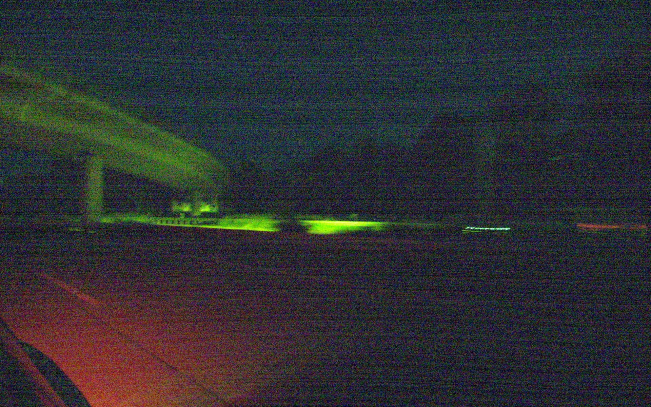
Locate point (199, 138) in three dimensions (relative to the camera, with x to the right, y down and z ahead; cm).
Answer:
(-1070, -547, 2994)

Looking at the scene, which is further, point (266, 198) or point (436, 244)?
point (266, 198)

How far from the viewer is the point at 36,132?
59.4 feet

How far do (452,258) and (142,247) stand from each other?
1128 cm

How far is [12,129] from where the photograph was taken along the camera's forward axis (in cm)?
1737

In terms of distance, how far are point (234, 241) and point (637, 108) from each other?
56.0 m

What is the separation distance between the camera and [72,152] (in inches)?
901

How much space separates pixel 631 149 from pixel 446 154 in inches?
954

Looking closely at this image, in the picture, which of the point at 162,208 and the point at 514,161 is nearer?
the point at 514,161

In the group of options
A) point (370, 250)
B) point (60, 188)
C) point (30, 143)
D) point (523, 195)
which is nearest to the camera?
point (370, 250)

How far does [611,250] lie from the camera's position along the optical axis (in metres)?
4.81

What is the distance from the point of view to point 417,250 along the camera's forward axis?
6.74 m

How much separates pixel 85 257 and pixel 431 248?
10.1 m

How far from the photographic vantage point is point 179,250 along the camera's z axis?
1193 cm

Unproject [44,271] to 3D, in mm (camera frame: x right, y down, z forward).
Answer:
(-6608, 1613, 8106)

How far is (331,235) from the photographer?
8650 millimetres

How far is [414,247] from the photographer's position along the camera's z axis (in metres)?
6.84

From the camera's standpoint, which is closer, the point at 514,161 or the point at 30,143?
the point at 30,143

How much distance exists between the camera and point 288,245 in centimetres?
978

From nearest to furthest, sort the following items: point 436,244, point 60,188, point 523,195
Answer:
point 436,244
point 523,195
point 60,188

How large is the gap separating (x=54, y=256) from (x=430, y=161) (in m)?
59.4

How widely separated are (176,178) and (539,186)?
40.8m

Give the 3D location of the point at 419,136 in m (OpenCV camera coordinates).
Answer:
(18.69, -12.10, 64.08)
